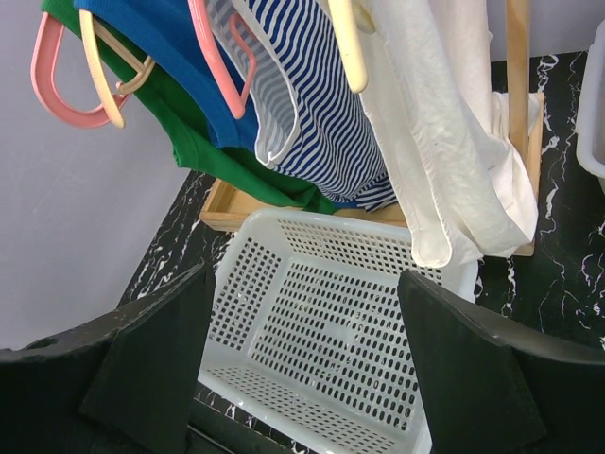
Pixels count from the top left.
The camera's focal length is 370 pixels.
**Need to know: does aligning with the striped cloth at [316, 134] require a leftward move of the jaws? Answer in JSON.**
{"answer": false}

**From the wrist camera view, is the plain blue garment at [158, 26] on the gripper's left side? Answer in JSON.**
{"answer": true}

